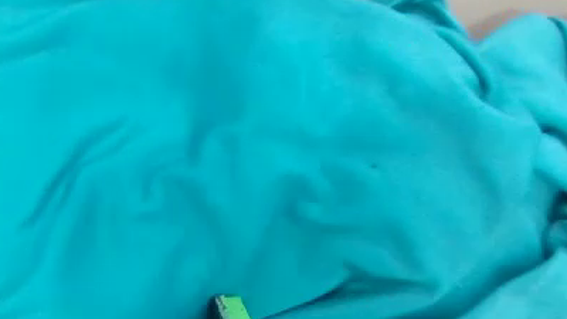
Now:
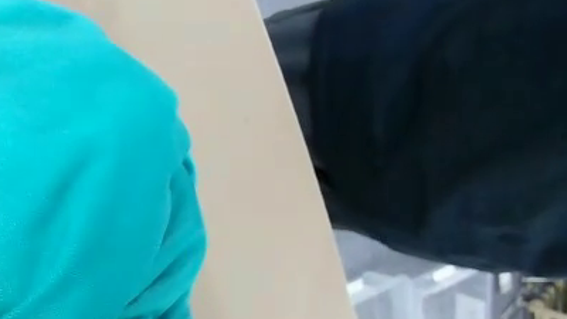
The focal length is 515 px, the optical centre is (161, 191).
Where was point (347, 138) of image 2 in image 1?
out of view
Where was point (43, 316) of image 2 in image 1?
moved
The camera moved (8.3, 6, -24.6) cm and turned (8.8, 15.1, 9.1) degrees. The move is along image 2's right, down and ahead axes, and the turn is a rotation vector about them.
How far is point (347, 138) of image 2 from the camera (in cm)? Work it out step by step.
Match in image 1: out of view, so can't triangulate
Depth ≈ 50.8 cm
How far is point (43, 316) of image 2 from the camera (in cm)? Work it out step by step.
Match in image 1: it moved, so can't triangulate
Depth ≈ 11.1 cm
